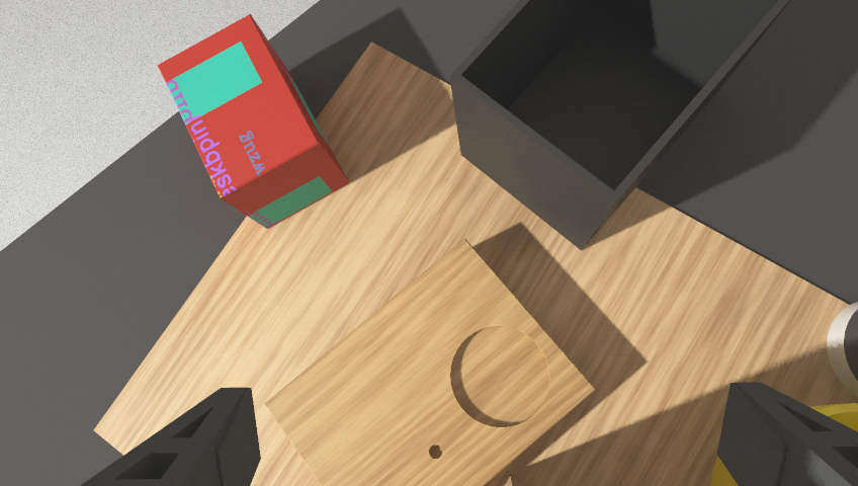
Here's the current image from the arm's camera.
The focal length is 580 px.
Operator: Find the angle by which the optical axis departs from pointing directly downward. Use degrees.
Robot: 14°
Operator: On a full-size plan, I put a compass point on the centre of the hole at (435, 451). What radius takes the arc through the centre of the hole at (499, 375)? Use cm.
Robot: 5 cm
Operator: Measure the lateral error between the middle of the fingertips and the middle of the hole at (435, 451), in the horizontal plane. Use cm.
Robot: 4 cm
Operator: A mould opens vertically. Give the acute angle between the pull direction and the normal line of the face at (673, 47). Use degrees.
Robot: 90°
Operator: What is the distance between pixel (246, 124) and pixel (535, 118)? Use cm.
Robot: 16 cm
